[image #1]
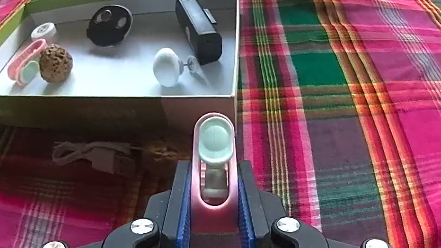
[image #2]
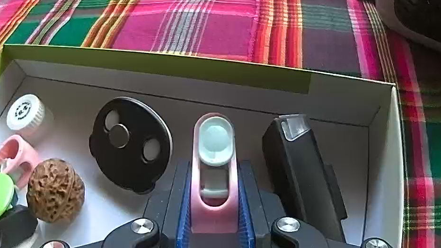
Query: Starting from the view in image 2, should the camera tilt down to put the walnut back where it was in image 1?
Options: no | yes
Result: yes
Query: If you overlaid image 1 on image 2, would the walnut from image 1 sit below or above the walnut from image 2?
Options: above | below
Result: above
